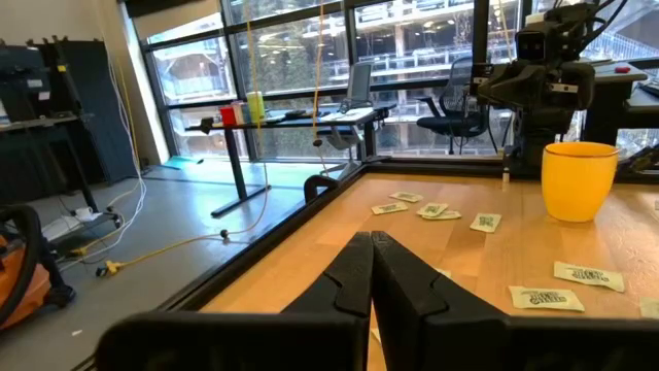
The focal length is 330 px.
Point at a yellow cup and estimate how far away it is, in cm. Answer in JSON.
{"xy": [580, 180], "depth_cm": 45.7}
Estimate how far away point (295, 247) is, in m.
0.515
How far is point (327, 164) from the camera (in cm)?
354.2
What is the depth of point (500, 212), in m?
0.547
